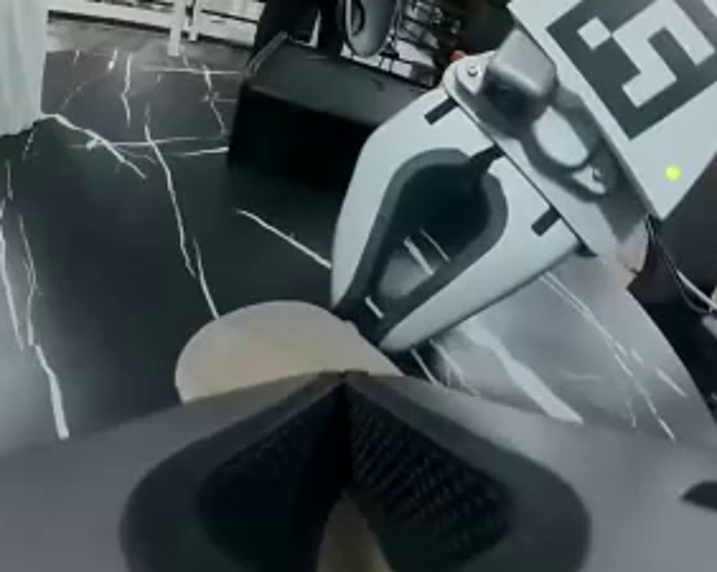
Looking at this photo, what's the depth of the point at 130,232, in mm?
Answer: Approximately 203 millimetres.
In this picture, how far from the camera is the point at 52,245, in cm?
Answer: 17.6 centimetres from the camera.
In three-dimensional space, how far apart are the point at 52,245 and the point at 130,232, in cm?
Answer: 4.6 centimetres or so.
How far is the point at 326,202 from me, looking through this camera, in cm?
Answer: Approximately 28.8 centimetres.
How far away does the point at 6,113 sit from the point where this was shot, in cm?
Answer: The point at 6,113 sits about 19.1 centimetres away.
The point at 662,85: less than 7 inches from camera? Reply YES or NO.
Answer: YES
